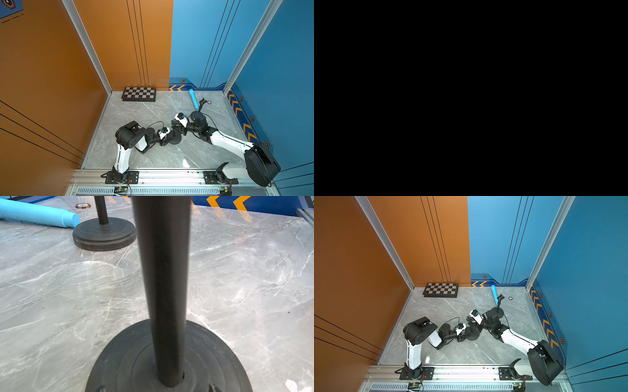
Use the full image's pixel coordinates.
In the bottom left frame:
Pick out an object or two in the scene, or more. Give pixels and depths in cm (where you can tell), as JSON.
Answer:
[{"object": "microphone", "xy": [22, 210], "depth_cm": 34.9}, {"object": "black pole", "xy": [161, 254]}]

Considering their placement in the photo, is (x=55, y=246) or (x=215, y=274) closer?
(x=215, y=274)

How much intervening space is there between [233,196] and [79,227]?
0.467 meters

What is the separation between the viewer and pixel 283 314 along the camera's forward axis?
18.2 centimetres

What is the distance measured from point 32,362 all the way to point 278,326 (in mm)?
226

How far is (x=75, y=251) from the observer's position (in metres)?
0.281

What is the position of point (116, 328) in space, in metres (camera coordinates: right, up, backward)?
(-0.039, -0.031, -0.165)

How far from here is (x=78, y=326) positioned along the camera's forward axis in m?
0.166

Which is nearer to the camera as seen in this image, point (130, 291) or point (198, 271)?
point (130, 291)

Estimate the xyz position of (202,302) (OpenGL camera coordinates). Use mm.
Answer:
(52, -10, -194)

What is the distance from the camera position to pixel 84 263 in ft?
0.829

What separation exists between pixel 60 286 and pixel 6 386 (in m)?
0.114

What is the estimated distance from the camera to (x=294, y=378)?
131 millimetres

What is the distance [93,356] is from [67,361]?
0.067 ft

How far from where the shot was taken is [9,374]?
131 millimetres

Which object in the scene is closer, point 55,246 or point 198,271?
point 198,271

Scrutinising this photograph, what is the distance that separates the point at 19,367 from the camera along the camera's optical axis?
0.136 metres

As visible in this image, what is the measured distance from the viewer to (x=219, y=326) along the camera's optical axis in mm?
169
